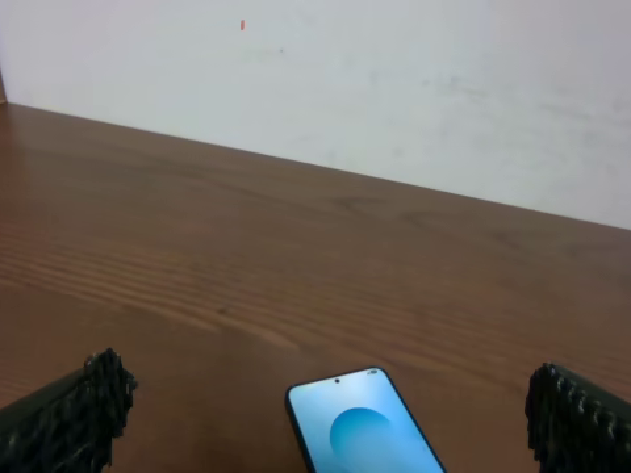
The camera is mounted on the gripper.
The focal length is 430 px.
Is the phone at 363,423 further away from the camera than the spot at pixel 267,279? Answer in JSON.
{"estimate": false}

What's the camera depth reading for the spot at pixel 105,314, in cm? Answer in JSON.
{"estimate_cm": 32.0}

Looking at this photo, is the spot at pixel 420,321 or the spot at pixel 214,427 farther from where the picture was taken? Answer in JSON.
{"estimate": "spot at pixel 420,321"}

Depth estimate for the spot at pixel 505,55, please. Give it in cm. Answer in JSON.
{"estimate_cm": 50.7}

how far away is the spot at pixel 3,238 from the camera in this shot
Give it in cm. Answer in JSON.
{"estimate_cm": 37.6}

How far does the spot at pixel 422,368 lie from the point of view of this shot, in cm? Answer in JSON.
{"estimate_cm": 32.1}

